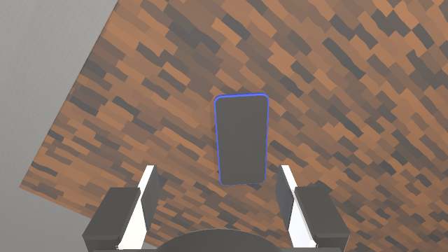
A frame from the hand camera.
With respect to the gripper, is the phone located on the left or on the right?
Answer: right
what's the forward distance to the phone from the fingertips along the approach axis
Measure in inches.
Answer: 7.7 inches
